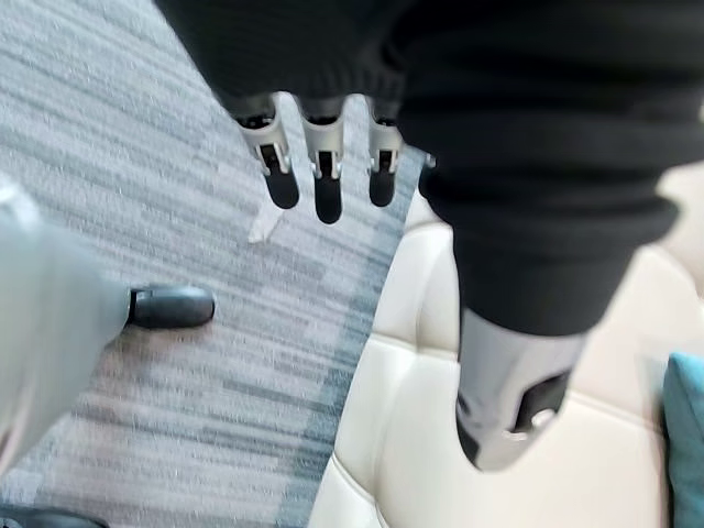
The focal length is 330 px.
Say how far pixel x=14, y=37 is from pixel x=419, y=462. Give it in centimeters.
83.7 cm
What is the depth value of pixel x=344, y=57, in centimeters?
6.6 cm
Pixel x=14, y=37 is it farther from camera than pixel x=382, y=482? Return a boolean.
True
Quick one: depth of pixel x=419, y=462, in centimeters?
35.2 cm
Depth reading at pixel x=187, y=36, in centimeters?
6.7 cm
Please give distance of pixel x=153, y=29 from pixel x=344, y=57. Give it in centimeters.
74.0 cm
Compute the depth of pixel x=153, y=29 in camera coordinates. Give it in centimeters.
58.1 cm
